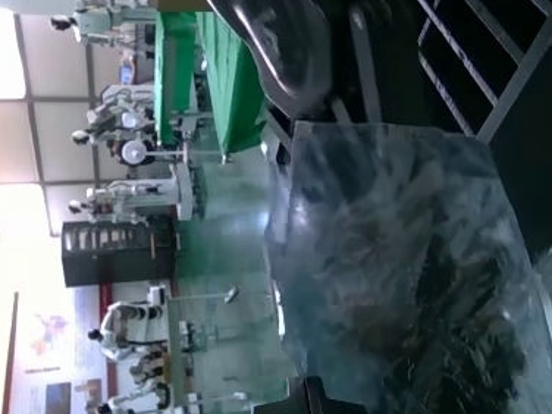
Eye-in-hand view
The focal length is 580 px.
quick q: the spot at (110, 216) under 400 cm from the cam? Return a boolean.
False
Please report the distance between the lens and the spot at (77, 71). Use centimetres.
708.1 cm.
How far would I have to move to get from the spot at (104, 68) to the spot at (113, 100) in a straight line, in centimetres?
137.6 cm.
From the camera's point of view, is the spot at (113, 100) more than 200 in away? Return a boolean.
True
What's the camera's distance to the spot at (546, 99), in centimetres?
36.5 cm.
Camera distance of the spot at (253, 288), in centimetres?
476.7 cm.
